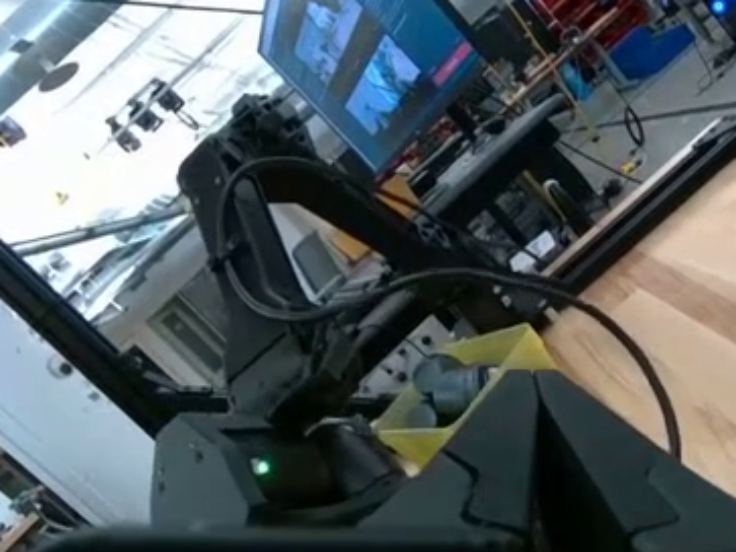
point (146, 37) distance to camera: 15 feet
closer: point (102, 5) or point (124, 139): point (102, 5)
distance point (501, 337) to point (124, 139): 15 feet
